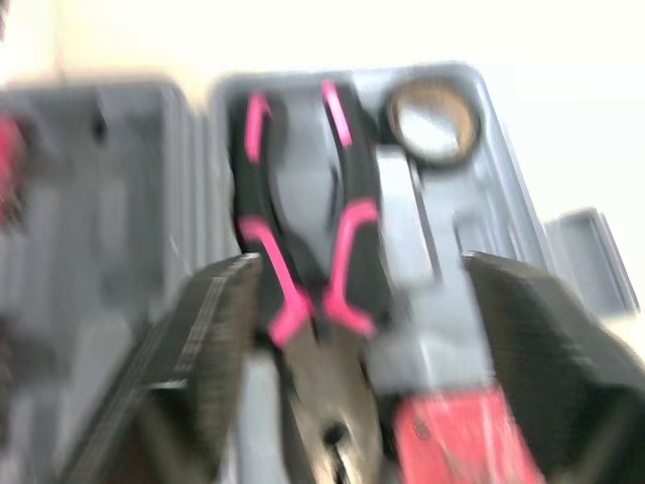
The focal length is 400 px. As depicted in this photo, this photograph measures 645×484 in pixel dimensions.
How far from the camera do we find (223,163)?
0.147 meters

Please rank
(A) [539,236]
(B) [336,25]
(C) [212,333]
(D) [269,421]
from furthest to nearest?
(B) [336,25]
(A) [539,236]
(D) [269,421]
(C) [212,333]

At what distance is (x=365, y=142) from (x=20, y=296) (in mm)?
134

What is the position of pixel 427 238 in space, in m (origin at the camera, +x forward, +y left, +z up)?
(0.149, -0.039, 0.002)

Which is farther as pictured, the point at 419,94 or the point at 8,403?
the point at 419,94

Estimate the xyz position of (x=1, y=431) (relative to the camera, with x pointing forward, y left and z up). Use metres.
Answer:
(0.122, 0.102, -0.059)

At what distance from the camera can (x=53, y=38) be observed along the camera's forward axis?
0.194 meters

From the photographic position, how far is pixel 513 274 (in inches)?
2.96

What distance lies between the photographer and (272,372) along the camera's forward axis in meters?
0.125

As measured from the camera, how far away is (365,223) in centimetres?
13.2

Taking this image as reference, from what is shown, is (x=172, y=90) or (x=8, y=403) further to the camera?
(x=172, y=90)

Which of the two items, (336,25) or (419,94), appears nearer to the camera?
(419,94)

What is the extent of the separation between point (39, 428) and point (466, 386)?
137 mm

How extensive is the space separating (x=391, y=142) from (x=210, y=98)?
7.3cm

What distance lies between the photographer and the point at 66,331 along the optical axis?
0.135 meters

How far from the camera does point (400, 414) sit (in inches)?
4.82

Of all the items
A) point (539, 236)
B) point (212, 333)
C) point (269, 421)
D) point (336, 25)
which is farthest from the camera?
point (336, 25)

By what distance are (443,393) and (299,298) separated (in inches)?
2.17

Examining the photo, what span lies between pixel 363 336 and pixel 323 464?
0.132 ft

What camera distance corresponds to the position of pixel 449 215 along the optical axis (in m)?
0.152

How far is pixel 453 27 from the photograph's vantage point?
20.5 centimetres

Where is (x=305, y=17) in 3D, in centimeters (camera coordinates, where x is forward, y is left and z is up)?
(20.2, 1.0, 11.7)
